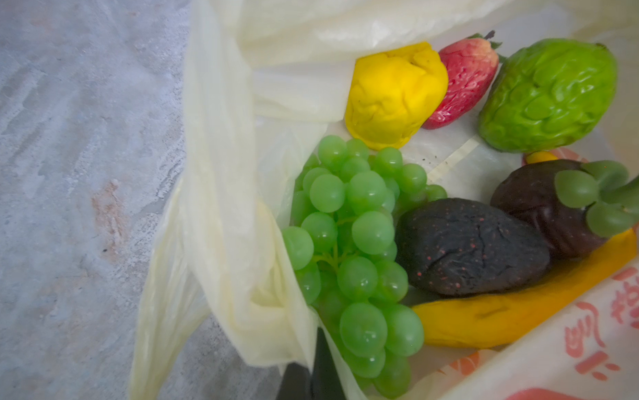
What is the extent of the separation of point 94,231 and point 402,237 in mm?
204

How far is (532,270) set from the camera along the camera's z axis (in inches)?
4.99

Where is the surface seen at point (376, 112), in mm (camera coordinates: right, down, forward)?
(38, -55, 157)

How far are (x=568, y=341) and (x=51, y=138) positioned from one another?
34.4 centimetres

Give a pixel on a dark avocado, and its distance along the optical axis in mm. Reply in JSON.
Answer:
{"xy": [466, 248], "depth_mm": 122}

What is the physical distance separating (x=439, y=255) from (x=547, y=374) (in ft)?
0.190

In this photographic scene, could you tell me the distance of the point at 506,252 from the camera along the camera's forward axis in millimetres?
124

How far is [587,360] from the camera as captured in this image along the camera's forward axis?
101 millimetres

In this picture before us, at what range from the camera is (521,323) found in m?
0.122

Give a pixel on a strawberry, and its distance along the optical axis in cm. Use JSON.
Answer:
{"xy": [463, 81], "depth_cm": 18.1}

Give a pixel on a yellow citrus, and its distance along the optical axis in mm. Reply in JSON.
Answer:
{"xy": [392, 95], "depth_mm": 145}

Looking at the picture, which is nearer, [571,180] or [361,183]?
[361,183]

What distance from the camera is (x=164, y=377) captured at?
0.123 metres

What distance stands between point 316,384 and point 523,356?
0.096m

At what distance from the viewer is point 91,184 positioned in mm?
165

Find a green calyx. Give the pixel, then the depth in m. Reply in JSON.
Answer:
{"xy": [577, 190], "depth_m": 0.128}

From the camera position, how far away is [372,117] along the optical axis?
16.1 centimetres

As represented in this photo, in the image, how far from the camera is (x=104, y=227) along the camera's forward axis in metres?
0.155

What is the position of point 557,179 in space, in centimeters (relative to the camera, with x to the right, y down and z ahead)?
(13.8, -1.1, 13.7)

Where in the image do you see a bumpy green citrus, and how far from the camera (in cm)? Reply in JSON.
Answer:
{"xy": [549, 95], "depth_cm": 15.2}

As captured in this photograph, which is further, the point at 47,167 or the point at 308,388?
the point at 47,167

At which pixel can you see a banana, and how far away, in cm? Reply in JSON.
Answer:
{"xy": [506, 317], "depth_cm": 12.4}
